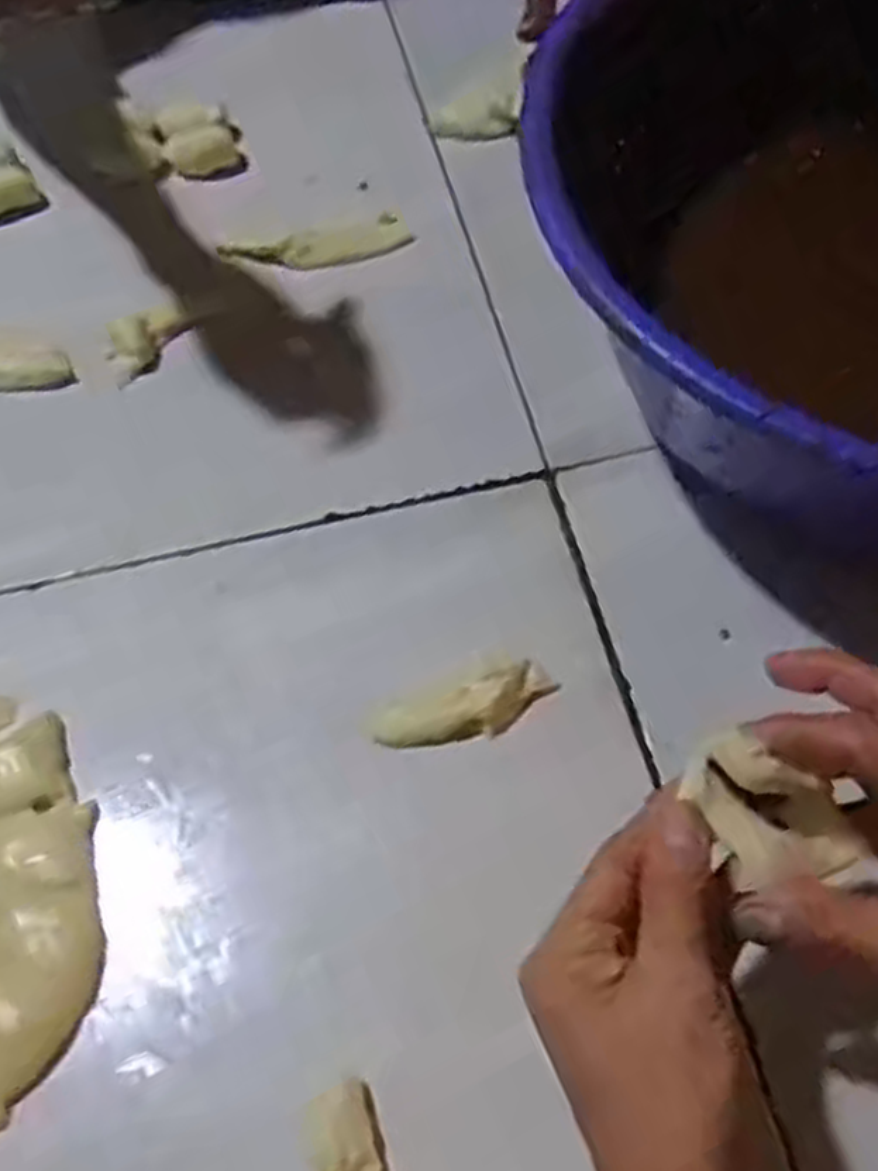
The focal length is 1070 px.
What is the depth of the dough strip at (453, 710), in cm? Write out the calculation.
Opposite edges: (381, 746), (551, 677)
True size: about 8.7 cm
Apparent size = sqrt((551 - 381)^2 + (746 - 677)^2) = 183 px
Distance from the camera = focal length * true size / apparent size = 1070 * 8.7 / 183 = 50.9 cm
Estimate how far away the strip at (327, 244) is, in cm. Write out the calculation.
Opposite edges: (226, 261), (407, 226)
True size: about 11.5 cm
Apparent size = sqrt((407 - 226)^2 + (261 - 226)^2) = 184 px
Distance from the camera = focal length * true size / apparent size = 1070 * 11.5 / 184 = 66.9 cm
